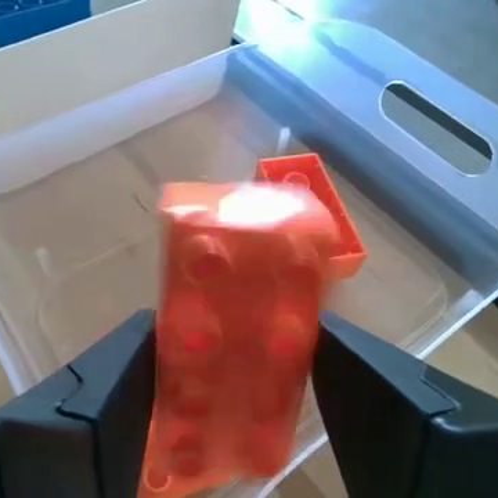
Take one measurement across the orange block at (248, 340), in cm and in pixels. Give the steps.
Real span ≈ 3.3 cm
Edges: (156, 335), (316, 345)
Span in pixels = √((316 - 156)² + (345 - 335)²) = 160 px
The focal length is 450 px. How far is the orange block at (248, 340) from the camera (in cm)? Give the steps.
Distance = focal length × real span / span in pixels = 450 × 3.3 / 160 = 9.3 cm
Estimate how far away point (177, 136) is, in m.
0.279
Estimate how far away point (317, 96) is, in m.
0.249
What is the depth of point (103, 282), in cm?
21.9
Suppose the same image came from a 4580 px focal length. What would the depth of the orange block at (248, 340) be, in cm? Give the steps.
Distance = focal length × real span / span in pixels = 4580 × 3.3 / 160 = 94.5 cm
